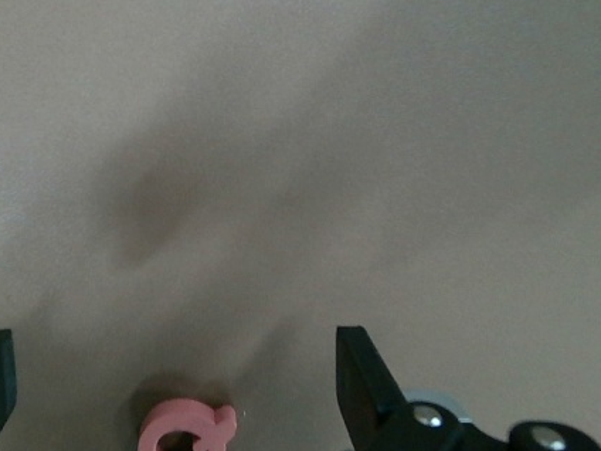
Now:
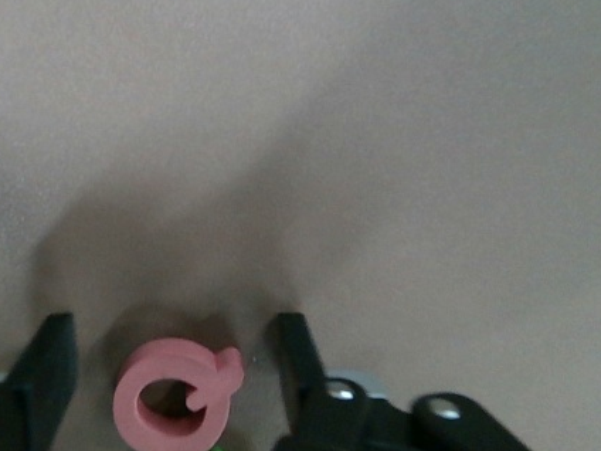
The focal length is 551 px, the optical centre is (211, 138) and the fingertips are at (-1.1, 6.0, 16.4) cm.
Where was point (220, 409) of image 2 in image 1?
out of view
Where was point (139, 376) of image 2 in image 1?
[157, 428]
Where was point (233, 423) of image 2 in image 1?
out of view
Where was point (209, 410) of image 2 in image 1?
out of view
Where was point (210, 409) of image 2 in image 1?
out of view
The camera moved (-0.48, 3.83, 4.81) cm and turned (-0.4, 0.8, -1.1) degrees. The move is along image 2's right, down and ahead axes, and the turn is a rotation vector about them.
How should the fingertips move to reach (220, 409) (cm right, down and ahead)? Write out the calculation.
In image 1: out of view, so can't triangulate
Depth ~ 15.1 cm
Right of the camera = (x - centre x) * depth / focal length = (220 - 211) * 15.1 / 551 = 0.2 cm
Down from the camera = (y - centre y) * depth / focal length = (409 - 138) * 15.1 / 551 = 7.4 cm
From the fingertips = (right, down, depth) - fingertips = (0.2, 7.4, 15.1) - (-1.1, 6.0, 16.4) = (1.3, 1.4, -1.3) cm
If I closed now, would that point be between the fingertips? maybe
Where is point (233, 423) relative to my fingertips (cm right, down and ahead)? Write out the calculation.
In image 1: out of view, so can't triangulate
Depth ~ 15.9 cm
Right of the camera = (x - centre x) * depth / focal length = (233 - 211) * 15.9 / 551 = 0.6 cm
Down from the camera = (y - centre y) * depth / focal length = (423 - 138) * 15.9 / 551 = 8.2 cm
From the fingertips = (right, down, depth) - fingertips = (0.6, 8.2, 15.9) - (-1.1, 6.0, 16.4) = (1.7, 2.2, -0.5) cm
If I closed now, would that point be between the fingertips? no
